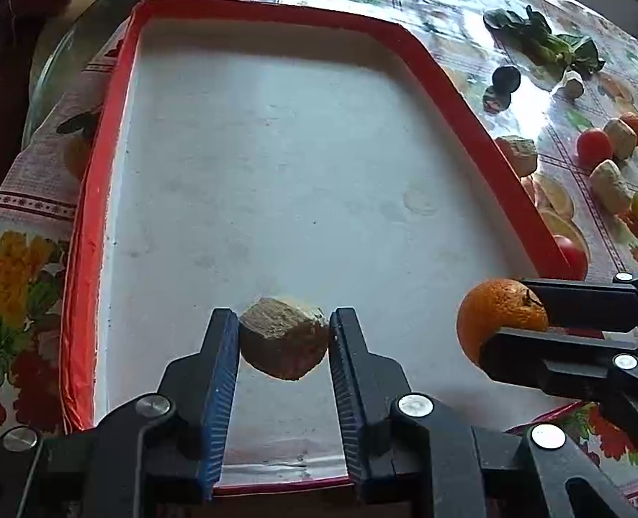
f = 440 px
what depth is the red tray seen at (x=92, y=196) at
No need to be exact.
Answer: Roughly 15 cm from the viewpoint.
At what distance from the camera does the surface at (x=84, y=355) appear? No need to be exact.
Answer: Roughly 12 cm from the viewpoint.
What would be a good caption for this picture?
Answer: Two black grippers hold a tan lump and an orange fruit by a white tray with a red rim.
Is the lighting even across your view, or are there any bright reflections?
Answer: It isn't even, as there's a bright glare on the shiny tablecloth toward the upper right.
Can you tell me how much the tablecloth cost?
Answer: No, I can't tell its price from a photo.
